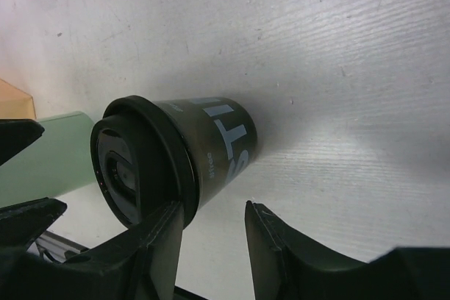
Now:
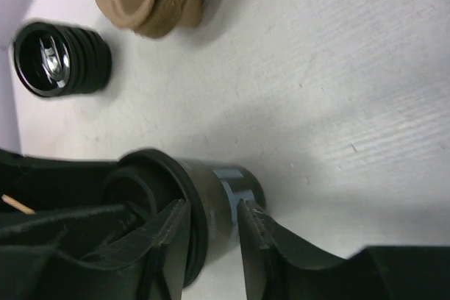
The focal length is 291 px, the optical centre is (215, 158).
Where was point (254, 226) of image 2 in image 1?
on the gripper
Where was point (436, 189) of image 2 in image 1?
[413, 120]
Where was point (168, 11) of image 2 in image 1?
out of view
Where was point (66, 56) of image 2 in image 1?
out of view
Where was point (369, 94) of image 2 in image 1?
[371, 13]
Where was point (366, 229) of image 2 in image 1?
[341, 152]
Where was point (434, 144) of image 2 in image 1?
[423, 76]
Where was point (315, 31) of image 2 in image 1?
out of view
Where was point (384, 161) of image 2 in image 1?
[370, 89]
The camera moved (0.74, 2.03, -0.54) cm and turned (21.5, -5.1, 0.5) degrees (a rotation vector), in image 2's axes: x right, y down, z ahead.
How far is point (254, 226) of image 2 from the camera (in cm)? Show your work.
Match in image 1: it moves with the camera, so can't triangulate
Estimated depth ≈ 10.4 cm
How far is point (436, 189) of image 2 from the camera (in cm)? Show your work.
Match in image 1: (413, 120)
Lens distortion: small
Without the rotation = (413, 120) rotated by (-21.5, 5.1, -0.5) degrees = (459, 230)
Shift in y = 230 - 189 = 41 px
Pixels from centre = 230 - 158 = 72 px
Depth = (focal length × move down - pixels from centre × move ahead) / shift = (291 × 2.03 - 72 × (-0.54)) / 41 = (590.73 - (-38.88)) / 41 = 629.61 / 41 = 15.4 cm
